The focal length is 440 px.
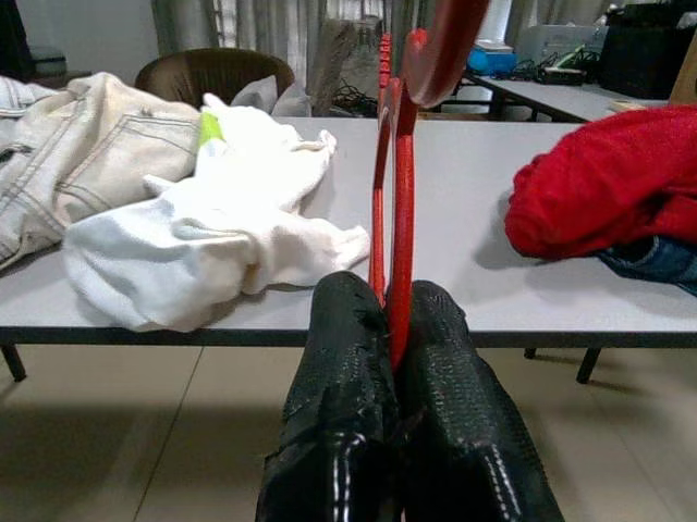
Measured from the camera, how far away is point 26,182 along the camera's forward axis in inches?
13.46

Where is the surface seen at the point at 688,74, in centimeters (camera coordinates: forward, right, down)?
(110.7, 86.7, -47.3)

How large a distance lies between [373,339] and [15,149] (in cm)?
40.5

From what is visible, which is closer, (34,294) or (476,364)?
(476,364)

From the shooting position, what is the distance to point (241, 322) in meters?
0.304

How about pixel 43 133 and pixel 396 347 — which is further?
pixel 43 133

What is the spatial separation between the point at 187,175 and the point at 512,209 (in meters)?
0.341

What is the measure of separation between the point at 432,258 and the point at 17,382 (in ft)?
4.135

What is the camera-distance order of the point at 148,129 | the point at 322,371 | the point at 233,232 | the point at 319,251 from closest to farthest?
the point at 322,371
the point at 233,232
the point at 319,251
the point at 148,129

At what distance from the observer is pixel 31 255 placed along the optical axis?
0.375 metres

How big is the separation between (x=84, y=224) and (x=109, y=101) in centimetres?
24.6

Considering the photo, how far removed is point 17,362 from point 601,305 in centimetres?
136.0

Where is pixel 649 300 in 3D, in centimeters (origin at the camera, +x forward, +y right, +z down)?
(34.9, 24.2, 3.3)

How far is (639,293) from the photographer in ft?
1.173

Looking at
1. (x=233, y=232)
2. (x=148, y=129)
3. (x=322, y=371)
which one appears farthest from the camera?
(x=148, y=129)

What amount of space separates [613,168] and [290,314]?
296 millimetres

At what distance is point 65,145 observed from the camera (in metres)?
0.378

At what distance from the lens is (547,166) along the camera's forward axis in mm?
376

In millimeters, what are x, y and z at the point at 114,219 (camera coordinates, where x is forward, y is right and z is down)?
(265, -142, -25)

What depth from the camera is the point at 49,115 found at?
39.2 centimetres

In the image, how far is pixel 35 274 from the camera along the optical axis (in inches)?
13.75

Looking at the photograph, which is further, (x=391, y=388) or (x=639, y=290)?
(x=639, y=290)

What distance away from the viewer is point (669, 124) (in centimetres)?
39.5
